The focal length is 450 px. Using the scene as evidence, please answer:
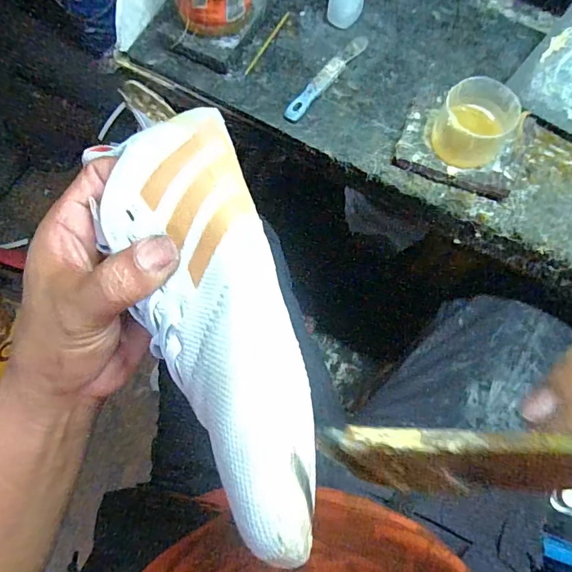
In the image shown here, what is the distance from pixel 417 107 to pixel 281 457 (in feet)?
1.40

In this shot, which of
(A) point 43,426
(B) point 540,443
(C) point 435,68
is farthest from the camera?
(C) point 435,68

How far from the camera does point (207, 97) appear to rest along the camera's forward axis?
0.48 meters

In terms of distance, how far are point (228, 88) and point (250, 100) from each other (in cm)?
2.9

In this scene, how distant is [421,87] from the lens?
18.98 inches

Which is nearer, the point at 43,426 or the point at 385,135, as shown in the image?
the point at 43,426

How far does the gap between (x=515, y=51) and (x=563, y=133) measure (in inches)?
4.62

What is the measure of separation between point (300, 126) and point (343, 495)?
0.36m

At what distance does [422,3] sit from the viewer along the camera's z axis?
0.51 metres

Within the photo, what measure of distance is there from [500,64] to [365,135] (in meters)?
0.17

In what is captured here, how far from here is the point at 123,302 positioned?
19.5cm

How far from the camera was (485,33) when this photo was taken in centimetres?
50.2

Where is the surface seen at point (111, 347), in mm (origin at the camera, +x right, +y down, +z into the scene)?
(-89, 31, 227)

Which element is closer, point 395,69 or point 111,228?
point 111,228

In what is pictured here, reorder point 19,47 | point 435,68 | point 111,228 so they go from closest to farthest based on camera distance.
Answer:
point 111,228 → point 435,68 → point 19,47

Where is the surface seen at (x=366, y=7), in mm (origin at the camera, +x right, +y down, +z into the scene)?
(92, -319, 511)

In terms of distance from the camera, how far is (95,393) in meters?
0.26

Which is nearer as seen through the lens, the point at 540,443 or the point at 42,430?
the point at 540,443

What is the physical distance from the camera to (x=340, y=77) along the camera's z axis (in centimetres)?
48.9

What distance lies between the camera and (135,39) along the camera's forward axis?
0.51 metres

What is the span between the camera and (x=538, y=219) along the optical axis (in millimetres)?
434

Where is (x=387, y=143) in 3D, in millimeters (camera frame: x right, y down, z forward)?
(106, -149, 467)

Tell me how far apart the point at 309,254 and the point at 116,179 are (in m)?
0.29
